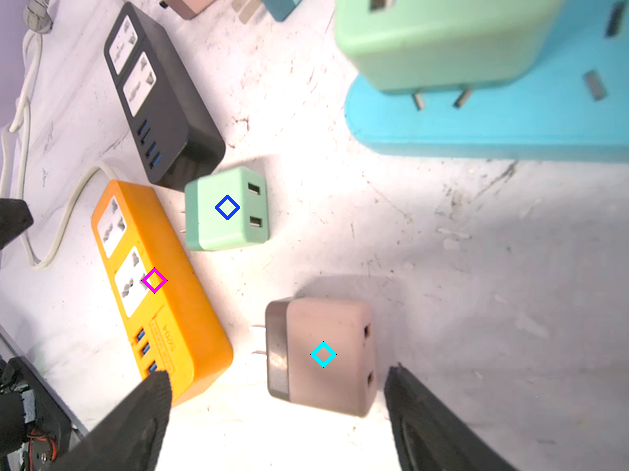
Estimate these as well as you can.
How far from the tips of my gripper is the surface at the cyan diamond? Measured from the fingertips, the surface at the cyan diamond is 0.027 metres away.
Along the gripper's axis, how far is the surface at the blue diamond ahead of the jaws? Counting only the direction the gripper points, the surface at the blue diamond is ahead of the jaw tips by 0.075 metres.
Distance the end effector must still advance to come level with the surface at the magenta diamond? The surface at the magenta diamond lies ahead of the gripper tips, along the gripper axis, by 0.078 metres.
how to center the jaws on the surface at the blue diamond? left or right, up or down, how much Centering the claw on the surface at the blue diamond means moving it 0.024 metres to the left and 0.032 metres up.
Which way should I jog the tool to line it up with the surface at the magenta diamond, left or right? For alignment with the surface at the magenta diamond, the direction of travel is left.
